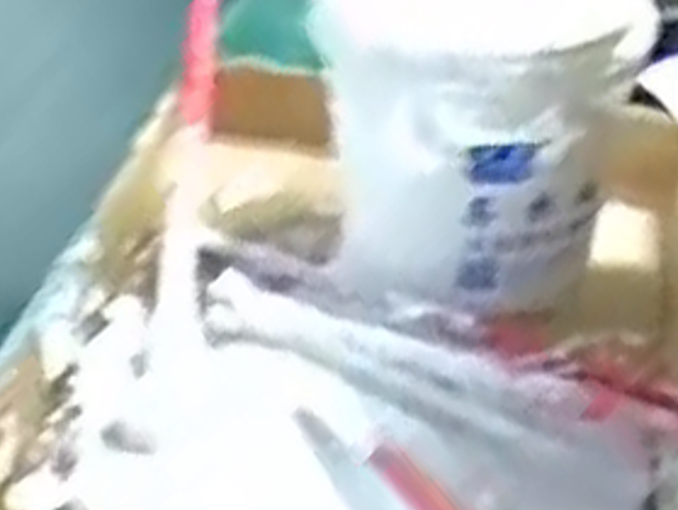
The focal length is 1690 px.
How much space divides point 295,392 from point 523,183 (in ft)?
0.38

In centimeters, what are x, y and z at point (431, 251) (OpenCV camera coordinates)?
(3.6, -0.1, 65.6)

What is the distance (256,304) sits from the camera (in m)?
0.65

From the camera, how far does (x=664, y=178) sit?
2.394 ft

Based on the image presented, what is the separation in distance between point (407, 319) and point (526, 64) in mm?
107

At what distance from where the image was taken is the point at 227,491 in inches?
22.73

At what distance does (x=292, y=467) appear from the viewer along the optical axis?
0.59m

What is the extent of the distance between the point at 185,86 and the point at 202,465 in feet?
0.76

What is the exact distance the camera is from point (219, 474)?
1.919 ft

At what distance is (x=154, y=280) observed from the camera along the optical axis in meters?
0.67

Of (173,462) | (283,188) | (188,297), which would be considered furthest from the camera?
(283,188)

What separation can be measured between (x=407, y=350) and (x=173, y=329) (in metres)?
0.09

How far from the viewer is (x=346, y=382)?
620 mm

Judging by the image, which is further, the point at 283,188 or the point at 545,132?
the point at 283,188

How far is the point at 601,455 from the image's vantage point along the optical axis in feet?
1.90

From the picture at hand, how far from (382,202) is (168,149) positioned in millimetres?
113

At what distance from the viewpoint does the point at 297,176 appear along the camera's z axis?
0.74 meters

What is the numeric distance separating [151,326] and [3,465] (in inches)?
3.69

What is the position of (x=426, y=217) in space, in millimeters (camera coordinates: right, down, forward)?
(34, -14, 649)

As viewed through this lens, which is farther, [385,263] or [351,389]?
[385,263]

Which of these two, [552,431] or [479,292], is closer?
[552,431]

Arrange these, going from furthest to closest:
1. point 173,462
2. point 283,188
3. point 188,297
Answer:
point 283,188, point 188,297, point 173,462

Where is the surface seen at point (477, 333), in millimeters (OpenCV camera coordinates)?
(51, 29, 622)
